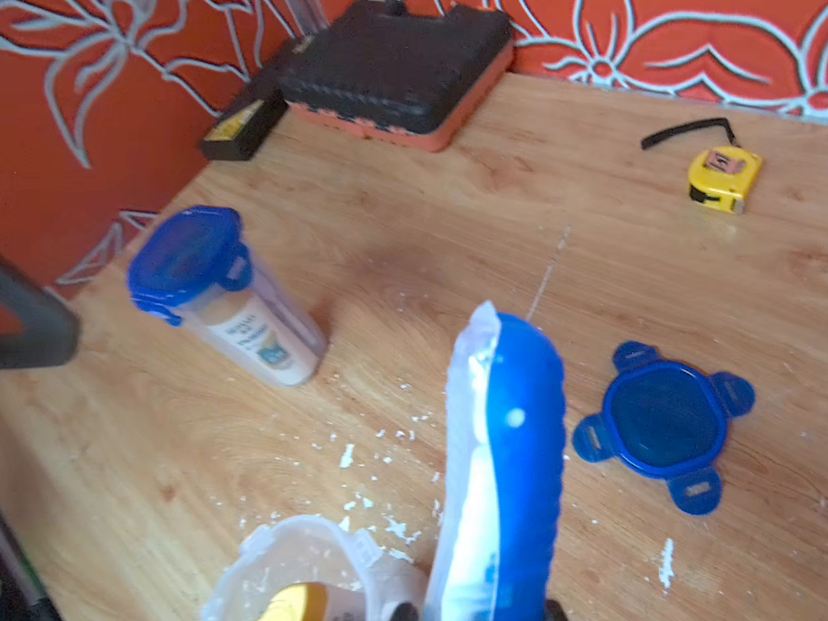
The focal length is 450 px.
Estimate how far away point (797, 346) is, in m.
0.34
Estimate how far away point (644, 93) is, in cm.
51.8
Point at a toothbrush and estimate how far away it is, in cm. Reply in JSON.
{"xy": [512, 428], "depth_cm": 7.1}
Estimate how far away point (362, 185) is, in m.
0.55
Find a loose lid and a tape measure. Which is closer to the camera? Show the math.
Loose lid: at (663, 426), depth ≈ 32.8 cm
Tape measure: at (725, 181), depth ≈ 40.0 cm
Compare the depths: 32.8 < 40.0
Answer: loose lid
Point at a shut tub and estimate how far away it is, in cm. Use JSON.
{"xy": [224, 303], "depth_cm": 33.1}
